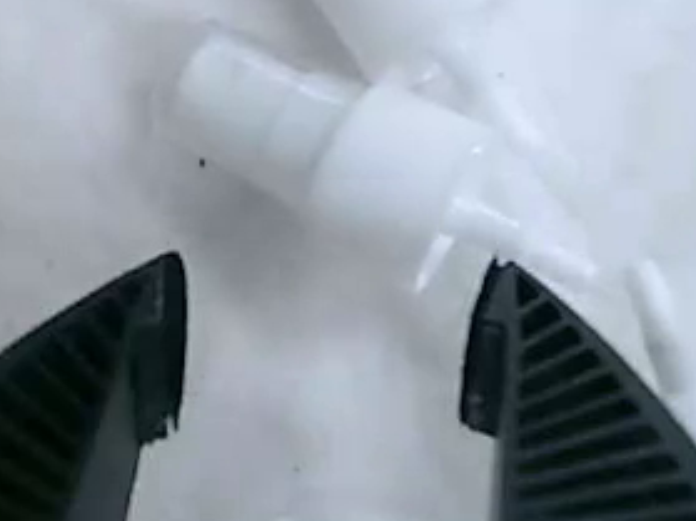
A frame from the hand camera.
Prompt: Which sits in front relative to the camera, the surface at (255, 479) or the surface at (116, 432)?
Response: The surface at (116, 432)

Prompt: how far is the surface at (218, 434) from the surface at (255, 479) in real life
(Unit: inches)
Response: Approx. 0.3 inches

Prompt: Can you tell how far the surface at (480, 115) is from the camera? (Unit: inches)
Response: Approx. 6.5 inches

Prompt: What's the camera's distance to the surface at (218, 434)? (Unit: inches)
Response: Approx. 6.5 inches

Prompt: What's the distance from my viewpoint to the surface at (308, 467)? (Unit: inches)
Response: Approx. 6.5 inches

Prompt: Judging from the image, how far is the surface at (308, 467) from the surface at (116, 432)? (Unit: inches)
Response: Approx. 2.1 inches

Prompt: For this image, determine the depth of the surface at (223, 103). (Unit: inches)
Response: Approx. 6.1 inches

